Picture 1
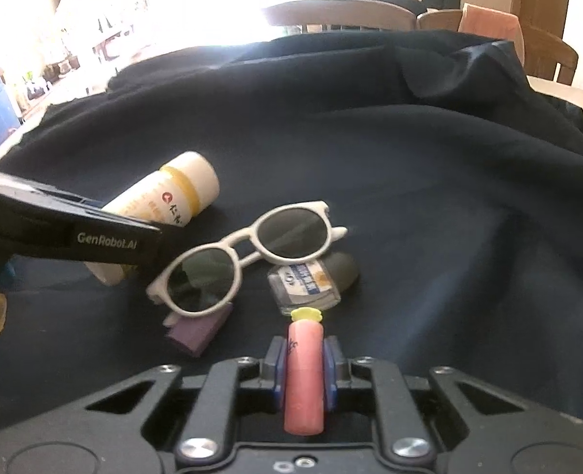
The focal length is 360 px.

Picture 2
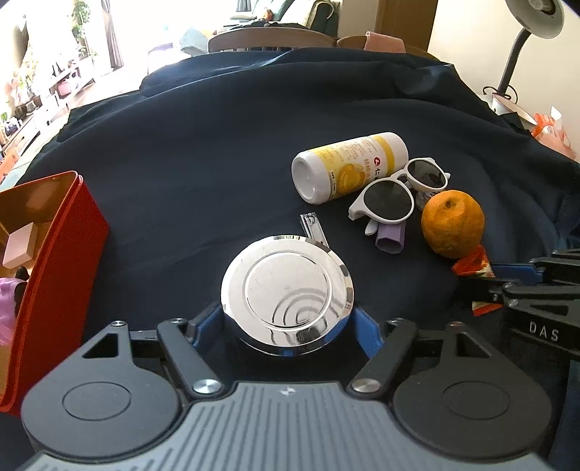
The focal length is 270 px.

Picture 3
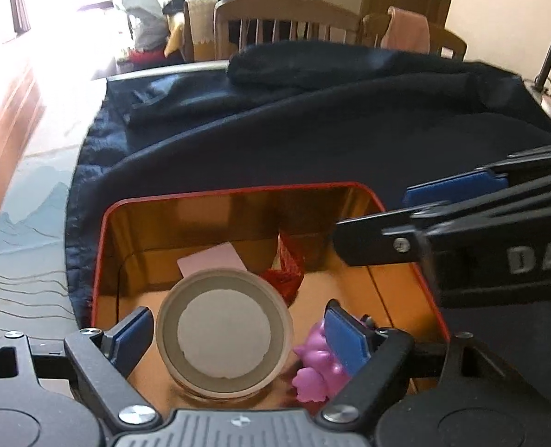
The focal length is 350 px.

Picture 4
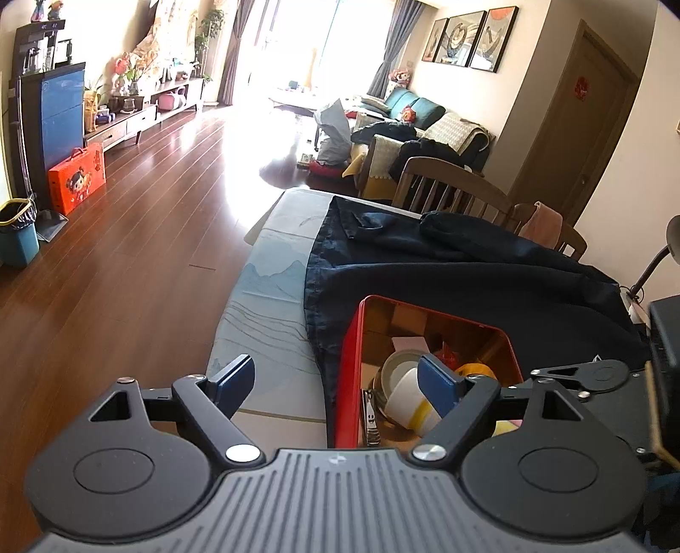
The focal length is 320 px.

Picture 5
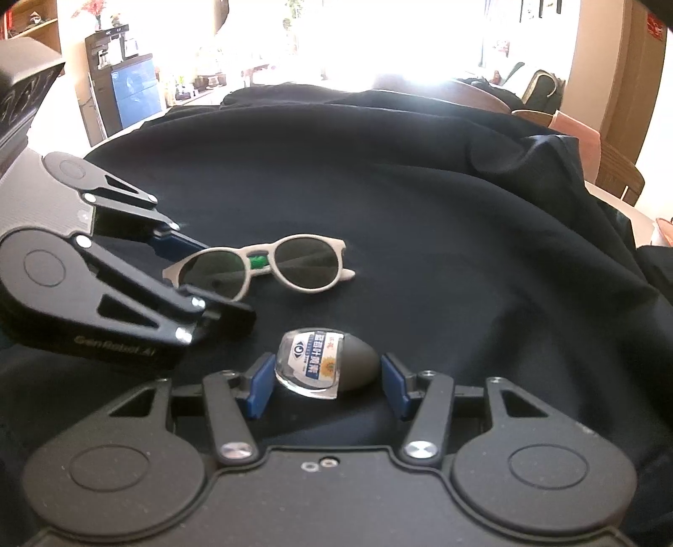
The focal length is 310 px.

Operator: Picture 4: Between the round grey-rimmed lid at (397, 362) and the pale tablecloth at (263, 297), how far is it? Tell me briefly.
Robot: Best guess: 17.0 cm.
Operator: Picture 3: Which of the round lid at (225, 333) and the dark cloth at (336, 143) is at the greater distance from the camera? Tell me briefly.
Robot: The more distant is the dark cloth.
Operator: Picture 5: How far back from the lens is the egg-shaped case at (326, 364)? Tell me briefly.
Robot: The depth is 13.7 cm.
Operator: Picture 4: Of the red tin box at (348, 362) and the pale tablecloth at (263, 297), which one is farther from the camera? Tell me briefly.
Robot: The pale tablecloth, I'd say.
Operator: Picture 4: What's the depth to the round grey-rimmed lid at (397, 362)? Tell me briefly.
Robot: The round grey-rimmed lid at (397, 362) sits about 29.4 cm away.
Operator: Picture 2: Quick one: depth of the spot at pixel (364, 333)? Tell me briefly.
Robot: Close to 12.0 cm.
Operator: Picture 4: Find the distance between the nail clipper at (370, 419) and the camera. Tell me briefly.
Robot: Somewhere near 26.2 cm.
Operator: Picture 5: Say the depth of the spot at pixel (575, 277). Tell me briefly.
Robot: 17.5 cm or so.
